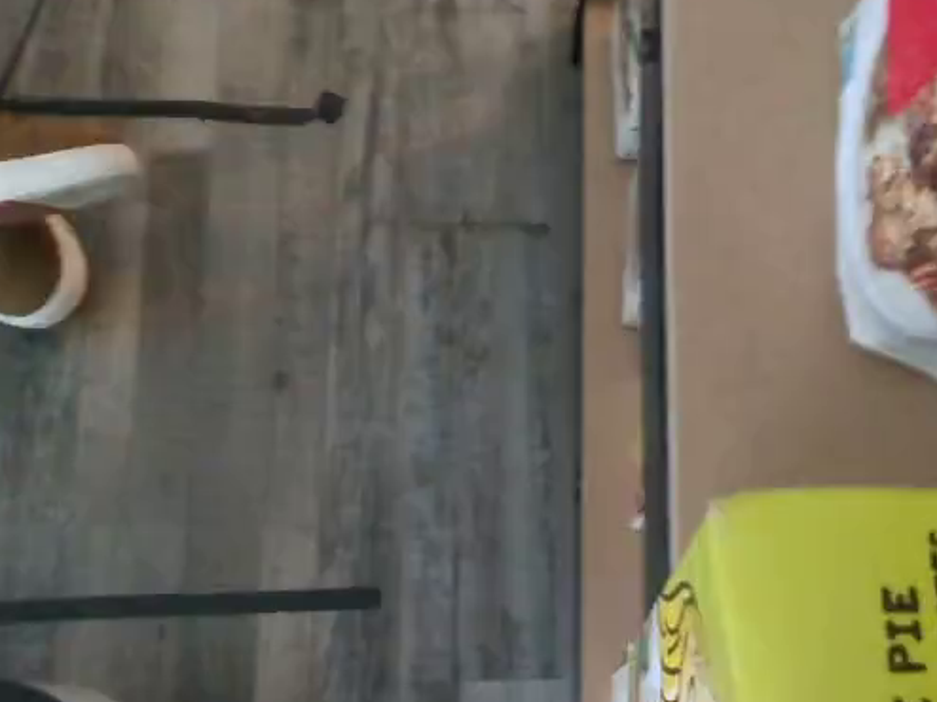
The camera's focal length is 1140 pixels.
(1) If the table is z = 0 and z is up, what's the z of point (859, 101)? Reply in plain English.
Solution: Relative to the table, the height of point (859, 101) is 30 millimetres.
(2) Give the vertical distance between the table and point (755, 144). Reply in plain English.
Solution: Measured up from the table, point (755, 144) is at 0 millimetres.
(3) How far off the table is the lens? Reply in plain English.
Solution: The lens's height over the table is 284 millimetres.
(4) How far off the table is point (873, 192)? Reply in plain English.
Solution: Relative to the table, the height of point (873, 192) is 34 millimetres.
